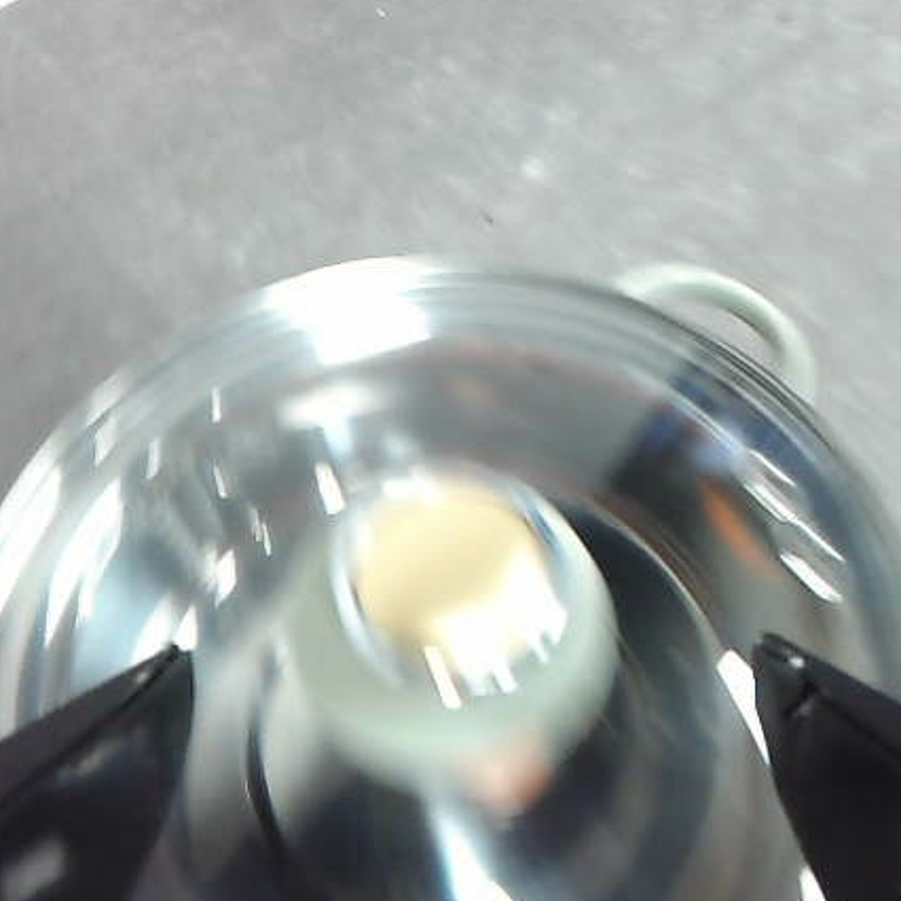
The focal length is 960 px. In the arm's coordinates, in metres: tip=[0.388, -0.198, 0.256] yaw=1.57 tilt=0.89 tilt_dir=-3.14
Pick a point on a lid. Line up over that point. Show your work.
Lid: at (417, 622)
Where the gripper would land: (476, 791)
Gap right in the image ~ -0.011 m
Gap up in the image ~ 0.025 m
Image right, in the arm's axes = (cos(yaw), sin(yaw)) = (cos(1.57), sin(1.57)) = (0.001, 1.000)
Image up, in the arm's axes = (-sin(yaw), cos(yaw)) = (-1.000, 0.001)
Move = gap right * image right + gap up * image up = -0.011 * (0.001, 1.000) + 0.025 * (-1.000, 0.001) = (-0.025, -0.011) m
New position = tip + move = (0.388, -0.198) + (-0.025, -0.011) = (0.363, -0.209) m
Length of the move = sqrt((-0.025)**2 + (-0.011)**2) = 0.027 m
Lined up already (within 0.02 m)? 0.027 >= 0.02, so no
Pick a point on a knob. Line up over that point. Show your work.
Knob: at (462, 608)
Where the gripper would land: (476, 791)
Gap right in the image ~ -0.002 m
Gap up in the image ~ 0.027 m
Image right, in the arm's axes = (cos(yaw), sin(yaw)) = (cos(1.57), sin(1.57)) = (0.001, 1.000)
Image up, in the arm's axes = (-sin(yaw), cos(yaw)) = (-1.000, 0.001)
Move = gap right * image right + gap up * image up = -0.002 * (0.001, 1.000) + 0.027 * (-1.000, 0.001) = (-0.027, -0.002) m
New position = tip + move = (0.388, -0.198) + (-0.027, -0.002) = (0.361, -0.200) m
Length of the move = sqrt((-0.027)**2 + (-0.002)**2) = 0.027 m
Lined up already (within 0.02 m)? 0.027 >= 0.02, so no
